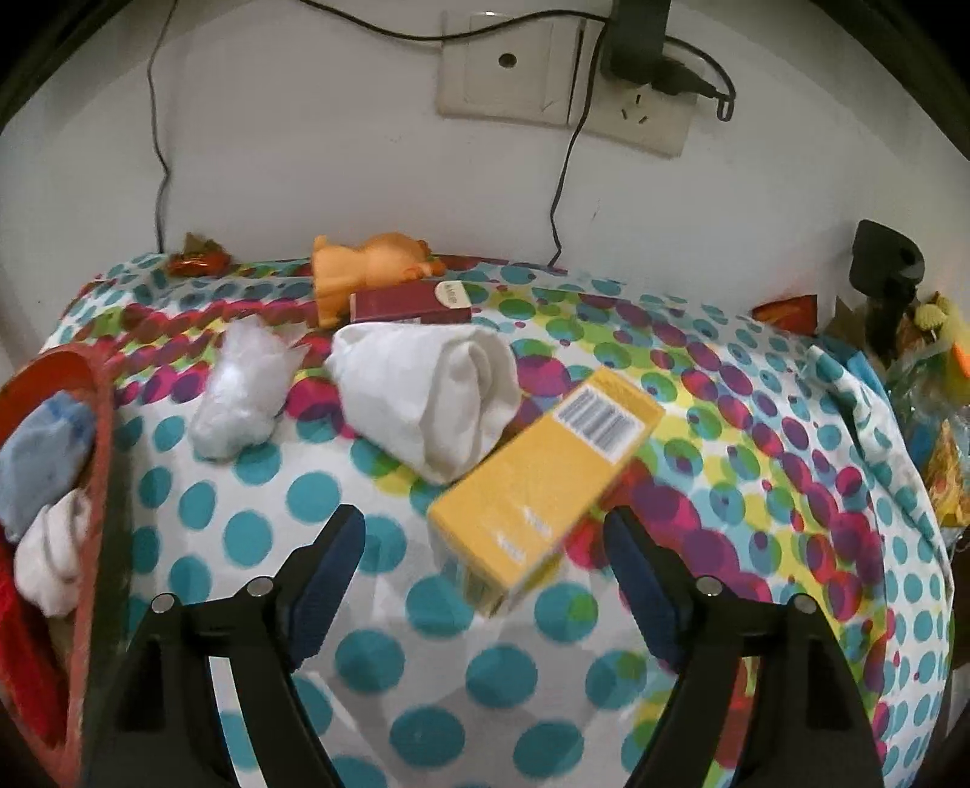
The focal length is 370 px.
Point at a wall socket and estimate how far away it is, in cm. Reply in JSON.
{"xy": [638, 116], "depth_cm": 17.1}
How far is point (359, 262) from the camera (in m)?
0.191
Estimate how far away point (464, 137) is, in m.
0.201
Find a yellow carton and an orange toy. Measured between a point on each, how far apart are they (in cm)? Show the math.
Yellow carton: pixel (513, 510), depth ≈ 9.3 cm
Orange toy: pixel (392, 258), depth ≈ 19.7 cm
Difference in the image plane ≈ 12.8 cm
Depth difference = 19.7 - 9.3 = 10.4 cm
Straight-line distance = √(difference in the image plane² + depth difference²) = √(12.8² + 10.4²) = 16.5 cm
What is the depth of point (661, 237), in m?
0.244
